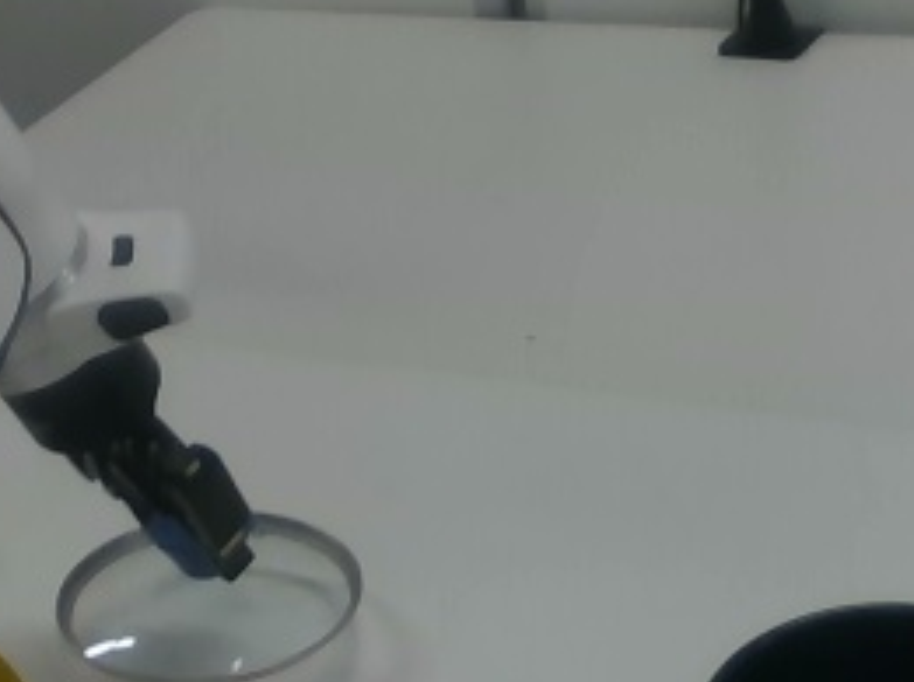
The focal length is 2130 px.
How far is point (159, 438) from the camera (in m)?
1.083
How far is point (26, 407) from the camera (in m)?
1.047
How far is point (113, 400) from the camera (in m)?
1.054
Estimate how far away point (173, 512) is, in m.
1.108
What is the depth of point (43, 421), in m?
1.053
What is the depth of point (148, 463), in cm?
107.9
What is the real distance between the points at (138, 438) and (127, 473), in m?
0.031
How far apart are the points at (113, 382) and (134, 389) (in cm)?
1.5
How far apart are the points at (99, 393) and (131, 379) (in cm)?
1.9
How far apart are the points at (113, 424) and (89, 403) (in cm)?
1.9
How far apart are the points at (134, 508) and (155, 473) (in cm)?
9.4
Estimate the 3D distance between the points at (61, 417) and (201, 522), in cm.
9.1
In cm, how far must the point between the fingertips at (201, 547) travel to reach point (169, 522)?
3.1
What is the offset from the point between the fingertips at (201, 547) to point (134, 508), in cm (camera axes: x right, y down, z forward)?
-3.7, -2.1, -0.2
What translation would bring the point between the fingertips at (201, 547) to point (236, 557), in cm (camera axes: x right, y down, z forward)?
2.4, 0.4, -4.1
